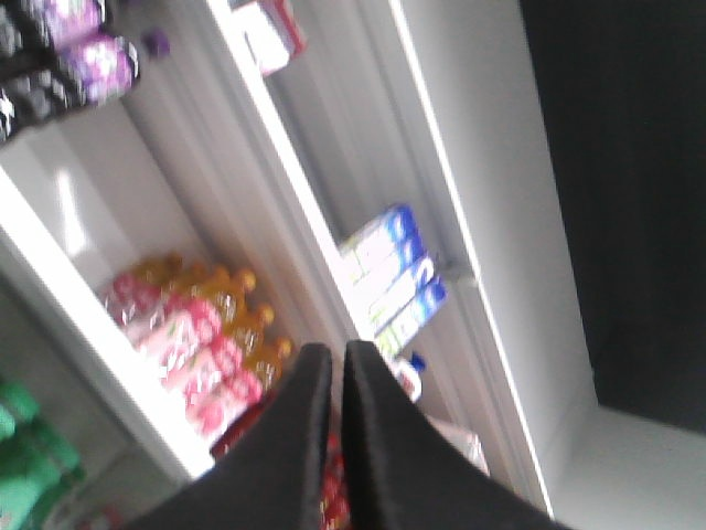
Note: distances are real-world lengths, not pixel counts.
pixel x=43, y=470 distance from pixel x=200, y=472 = 6.7 inches
pixel x=200, y=472 camera depth = 25.7 inches
estimated depth of pixel x=52, y=260 = 18.3 inches
